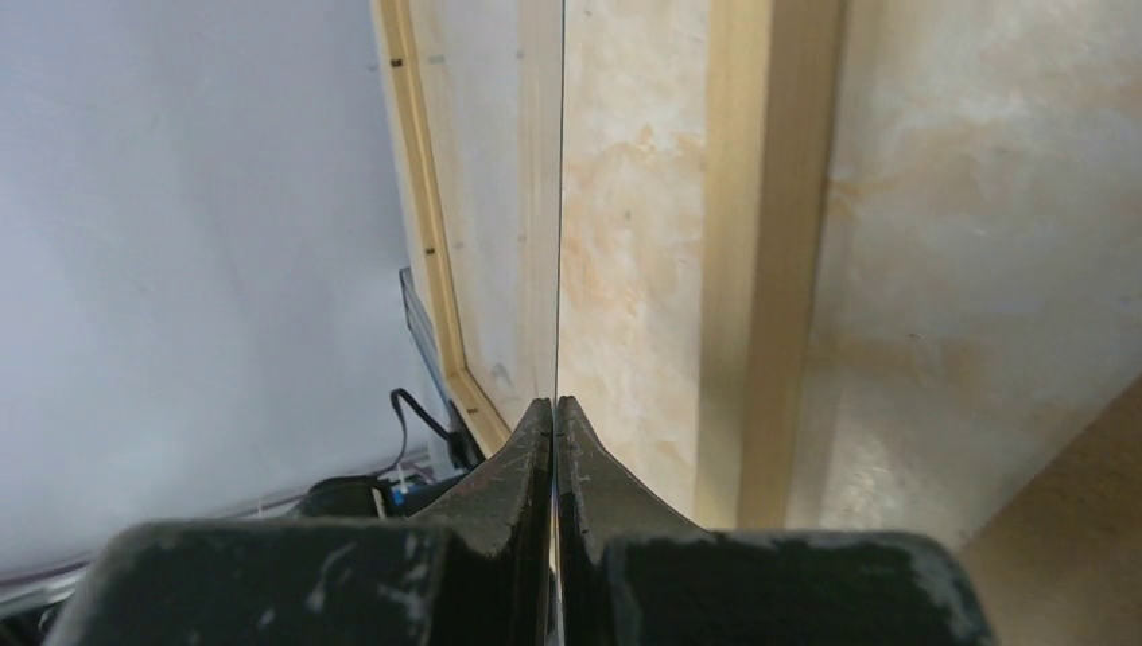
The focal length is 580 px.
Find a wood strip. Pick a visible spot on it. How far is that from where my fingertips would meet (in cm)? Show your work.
Where the fingertips would meet: pixel (555, 407), depth ≈ 14.9 cm
Wood strip: pixel (775, 37), depth ≈ 9.2 cm
Ahead = object depth - fingertip depth = 9.2 - 14.9 = -5.7 cm
Right of the fingertips ≈ 3.7 cm
Down from the fingertips ≈ -6.7 cm
Total distance = √(ahead² + right² + down²) = √((-5.7)² + 3.7² + (-6.7)²) = 9.5 cm
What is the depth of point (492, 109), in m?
0.25
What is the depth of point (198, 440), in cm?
64.2
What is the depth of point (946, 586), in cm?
3.2
